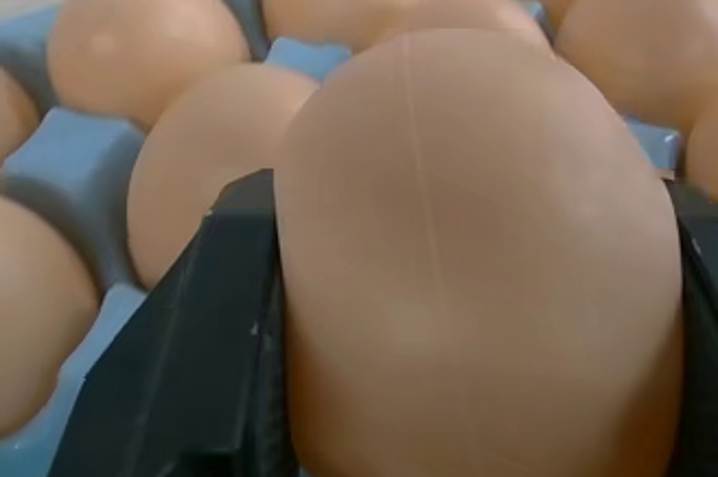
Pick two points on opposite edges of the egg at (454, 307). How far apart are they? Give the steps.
Real span ≈ 3.2 cm
Edge pixels: (288, 319), (679, 292)
Span in pixels = sqrt((679 - 288)^2 + (319 - 292)^2) = 392 px
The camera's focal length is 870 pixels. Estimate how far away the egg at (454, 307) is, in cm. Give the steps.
Distance from the camera = focal length * real span / span in pixels = 870 * 3.2 / 392 = 7.1 cm
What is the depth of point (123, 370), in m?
0.063
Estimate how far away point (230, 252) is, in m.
0.072
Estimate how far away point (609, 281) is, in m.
0.067
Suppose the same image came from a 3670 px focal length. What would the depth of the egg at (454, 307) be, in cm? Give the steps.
Distance from the camera = focal length * real span / span in pixels = 3670 * 3.2 / 392 = 30.0 cm
